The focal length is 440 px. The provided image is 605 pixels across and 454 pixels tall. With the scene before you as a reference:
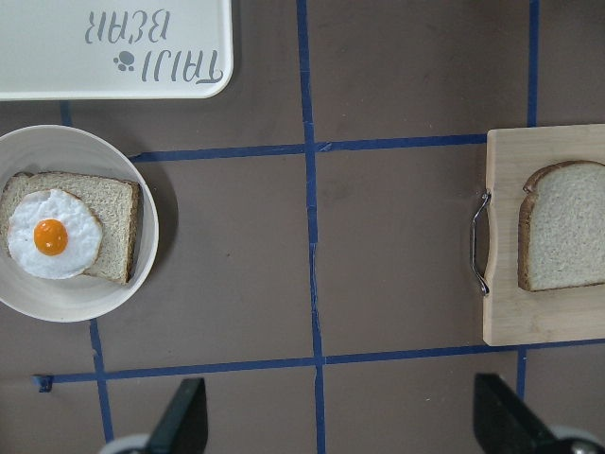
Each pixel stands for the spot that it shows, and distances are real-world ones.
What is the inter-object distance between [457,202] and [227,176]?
0.816 feet

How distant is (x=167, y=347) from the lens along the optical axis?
19.26 inches

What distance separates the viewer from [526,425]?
0.369 feet

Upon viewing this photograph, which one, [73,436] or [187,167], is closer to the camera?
[187,167]

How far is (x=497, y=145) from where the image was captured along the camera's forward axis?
1.485 ft

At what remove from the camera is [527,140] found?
1.488 feet

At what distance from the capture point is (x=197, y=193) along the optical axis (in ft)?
1.515

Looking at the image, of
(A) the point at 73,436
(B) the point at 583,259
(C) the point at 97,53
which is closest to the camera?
(C) the point at 97,53

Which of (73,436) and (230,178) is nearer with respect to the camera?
(230,178)

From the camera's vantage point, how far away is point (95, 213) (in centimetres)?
44.3

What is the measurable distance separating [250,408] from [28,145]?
1.203 feet

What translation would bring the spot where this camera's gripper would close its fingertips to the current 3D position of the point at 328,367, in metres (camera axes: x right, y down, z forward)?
(0.013, 0.104, 0.341)

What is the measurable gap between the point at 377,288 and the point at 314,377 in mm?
127

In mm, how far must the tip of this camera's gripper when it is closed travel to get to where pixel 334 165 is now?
327

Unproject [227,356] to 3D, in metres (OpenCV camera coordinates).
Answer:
(-0.091, 0.149, 0.493)

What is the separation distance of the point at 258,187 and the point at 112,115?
164 millimetres

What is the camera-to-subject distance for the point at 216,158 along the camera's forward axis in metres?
0.456

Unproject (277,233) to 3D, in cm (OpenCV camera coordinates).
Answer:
(-3.3, 1.0, 47.2)

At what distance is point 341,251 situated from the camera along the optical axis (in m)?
0.478

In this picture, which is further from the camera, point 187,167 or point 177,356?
point 177,356

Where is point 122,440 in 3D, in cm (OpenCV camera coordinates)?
(-21.6, 25.1, 50.6)

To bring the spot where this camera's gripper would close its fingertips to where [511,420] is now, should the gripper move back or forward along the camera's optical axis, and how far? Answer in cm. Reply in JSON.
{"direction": "back", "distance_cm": 4.1}

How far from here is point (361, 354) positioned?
1.639 feet

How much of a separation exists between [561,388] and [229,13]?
1.837 ft

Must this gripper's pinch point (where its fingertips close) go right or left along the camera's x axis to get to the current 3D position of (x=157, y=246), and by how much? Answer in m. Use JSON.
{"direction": "left", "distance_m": 0.163}

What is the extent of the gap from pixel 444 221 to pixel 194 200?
27.1 centimetres

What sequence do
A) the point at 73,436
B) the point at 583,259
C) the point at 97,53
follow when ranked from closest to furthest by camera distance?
the point at 97,53 < the point at 583,259 < the point at 73,436
